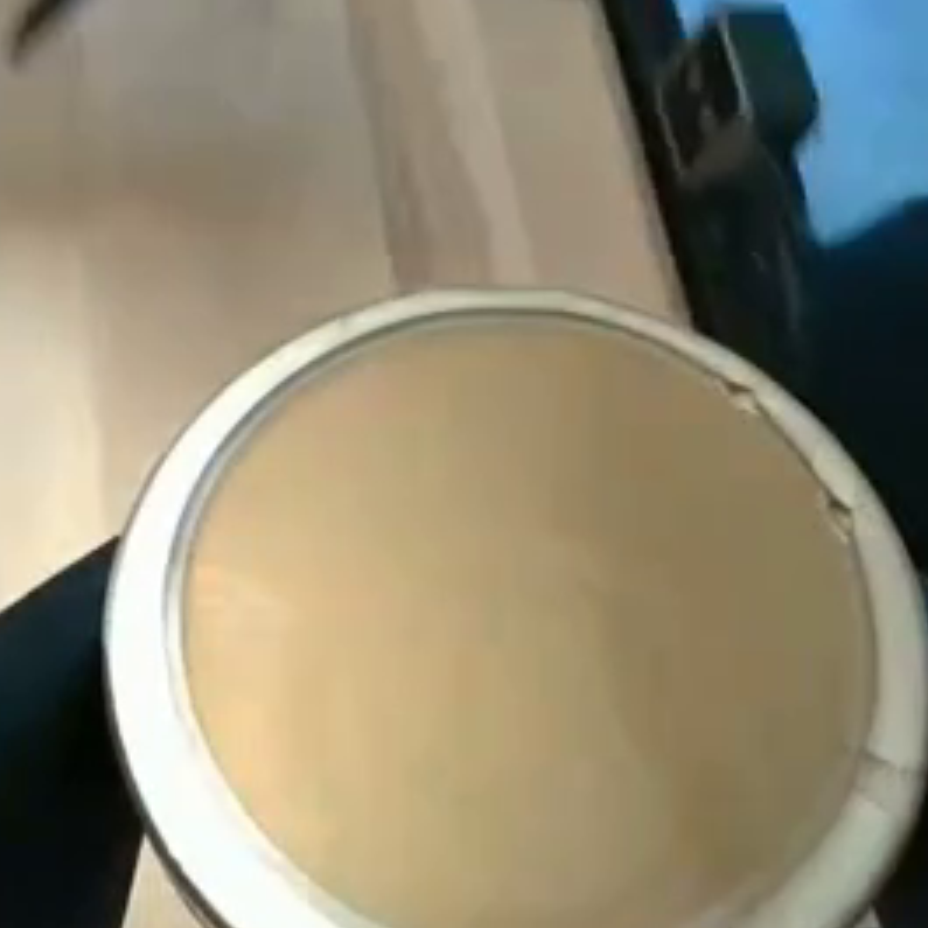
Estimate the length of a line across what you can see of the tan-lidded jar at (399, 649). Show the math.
Actual span ~ 5.6 cm
Opposite edges: (106, 649), (926, 649)
Span in the image = 926 - 106 = 820 px
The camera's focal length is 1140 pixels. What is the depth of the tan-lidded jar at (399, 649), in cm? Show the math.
Distance = focal length * actual span / span in the image = 1140 * 5.6 / 820 = 7.8 cm
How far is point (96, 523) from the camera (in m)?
0.322
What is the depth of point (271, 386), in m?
0.089
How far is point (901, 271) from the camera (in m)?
0.555
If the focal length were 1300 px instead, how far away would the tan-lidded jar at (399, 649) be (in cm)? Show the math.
Distance = focal length * actual span / span in the image = 1300 * 5.6 / 820 = 8.9 cm
